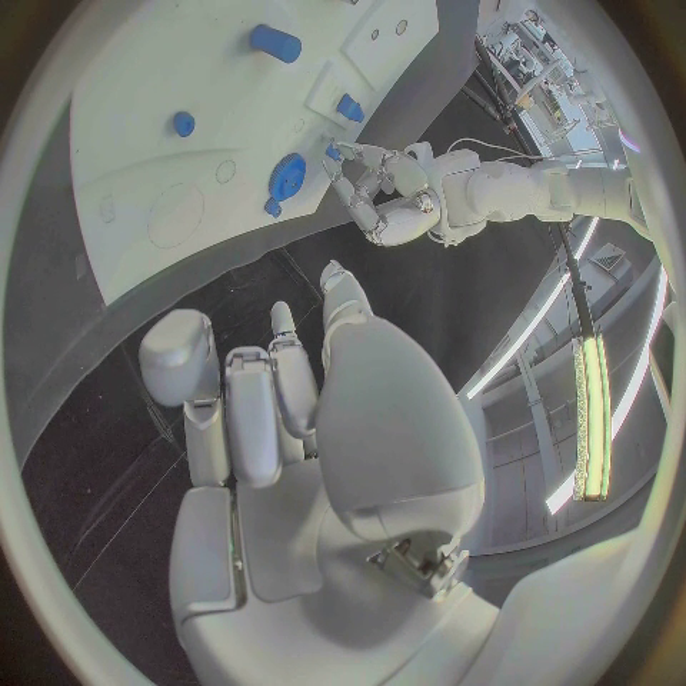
What's the range from the camera to point (260, 322) in centimeters? No need to be exact. Write numbers in words. Answer: eighty-three centimetres
What's the range from the camera to the gear at pixel (286, 176) in centimeters? No need to be exact. Write numbers in words. Answer: twenty-two centimetres
If I'm looking through this camera, how far away is point (425, 309) in centimeters? No need to be exact. Write numbers in words. Answer: ninety centimetres
Am I right that point (460, 378) is closer to the camera than point (216, 193), or not? Answer: nope
How far is point (458, 296) from me, looking through this camera in centimeters? No need to be exact. Write numbers in words. Answer: eighty-four centimetres
